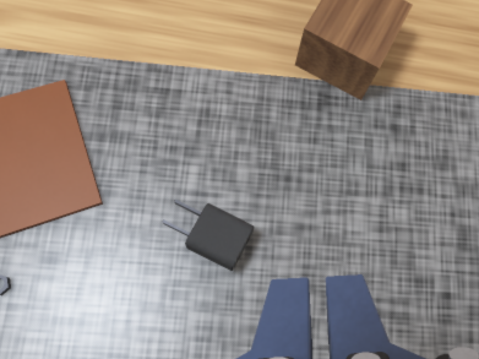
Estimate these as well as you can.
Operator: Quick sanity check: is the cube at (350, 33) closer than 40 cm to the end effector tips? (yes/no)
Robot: yes
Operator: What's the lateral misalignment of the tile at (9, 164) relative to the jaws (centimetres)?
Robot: 16.7 cm to the left
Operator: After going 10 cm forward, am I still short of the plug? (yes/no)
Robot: yes
